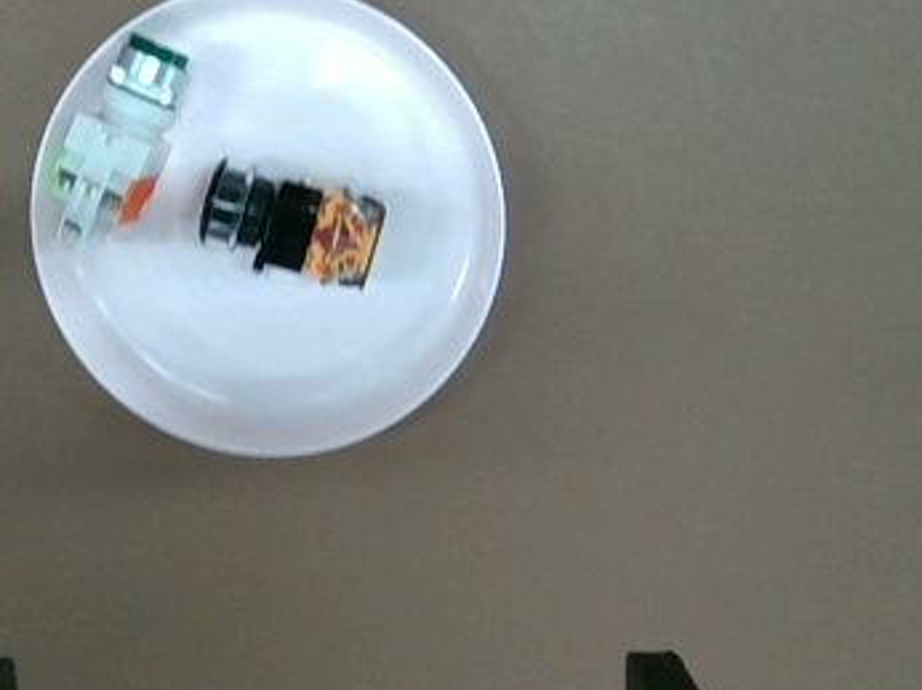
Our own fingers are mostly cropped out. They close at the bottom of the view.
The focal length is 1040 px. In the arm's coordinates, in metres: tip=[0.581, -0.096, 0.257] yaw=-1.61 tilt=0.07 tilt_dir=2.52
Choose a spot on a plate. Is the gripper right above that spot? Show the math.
Plate: at (310, 89)
Going straight down, the gripper lands at: (380, 336)
Offset right in the picture ≈ -0.025 m
Offset up in the picture ≈ 0.099 m
Picture right, in the arm's axes = (cos(yaw), sin(yaw)) = (cos(-1.61), sin(-1.61)) = (-0.039, -0.999)
Picture up, in the arm's axes = (-sin(yaw), cos(yaw)) = (0.999, -0.039)
Move = offset right × picture right + offset up × picture up = -0.025 × (-0.039, -0.999) + 0.099 × (0.999, -0.039) = (0.100, 0.021) m
Target = tip + move = (0.581, -0.096) + (0.100, 0.021) = (0.681, -0.075) m
Length of the move = √(0.100² + 0.021²) = 0.102 m
Lined up (within 0.02 m)? 0.102 ≥ 0.02, so no
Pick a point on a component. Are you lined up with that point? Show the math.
Component: at (315, 230)
Going straight down, the gripper lands at: (380, 336)
Offset right in the picture ≈ -0.022 m
Offset up in the picture ≈ 0.047 m
Picture right, in the arm's axes = (cos(yaw), sin(yaw)) = (cos(-1.61), sin(-1.61)) = (-0.039, -0.999)
Picture up, in the arm's axes = (-sin(yaw), cos(yaw)) = (0.999, -0.039)
Move = offset right × picture right + offset up × picture up = -0.022 × (-0.039, -0.999) + 0.047 × (0.999, -0.039) = (0.048, 0.020) m
Target = tip + move = (0.581, -0.096) + (0.048, 0.020) = (0.629, -0.076) m
Length of the move = √(0.048² + 0.020²) = 0.052 m
Lined up (within 0.02 m)? 0.052 ≥ 0.02, so no
